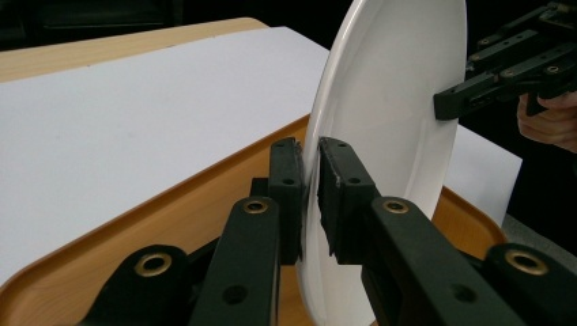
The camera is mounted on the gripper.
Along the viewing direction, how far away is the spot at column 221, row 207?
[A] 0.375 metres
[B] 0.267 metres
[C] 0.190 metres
B
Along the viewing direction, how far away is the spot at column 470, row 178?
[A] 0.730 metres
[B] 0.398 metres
B
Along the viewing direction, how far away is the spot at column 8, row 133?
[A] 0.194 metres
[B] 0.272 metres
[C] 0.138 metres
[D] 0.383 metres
B
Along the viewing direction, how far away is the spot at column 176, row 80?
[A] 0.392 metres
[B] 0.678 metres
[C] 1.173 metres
A
